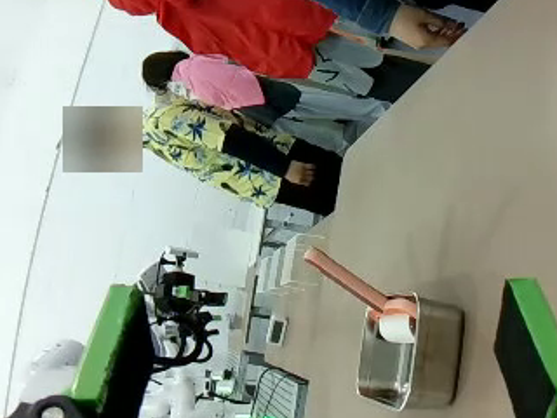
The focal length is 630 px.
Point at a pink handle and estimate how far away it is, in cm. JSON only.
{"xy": [364, 293], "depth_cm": 67.9}
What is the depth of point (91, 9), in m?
4.640
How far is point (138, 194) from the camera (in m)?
4.506
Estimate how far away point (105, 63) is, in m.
4.606
